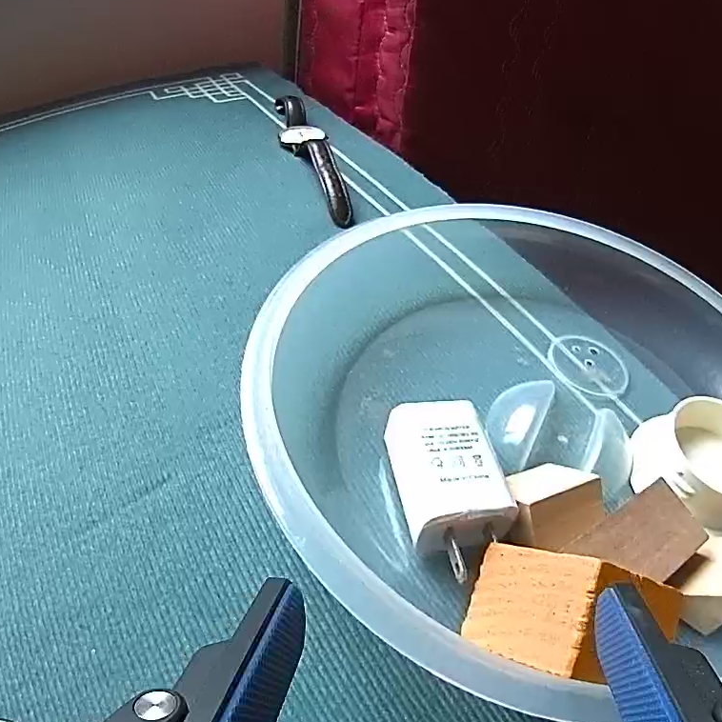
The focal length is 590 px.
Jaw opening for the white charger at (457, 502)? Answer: 3.2 centimetres
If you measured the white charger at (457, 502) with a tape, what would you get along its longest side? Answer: 4.8 centimetres
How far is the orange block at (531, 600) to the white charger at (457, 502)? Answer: 3.9 centimetres
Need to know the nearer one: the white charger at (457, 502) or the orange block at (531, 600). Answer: The orange block
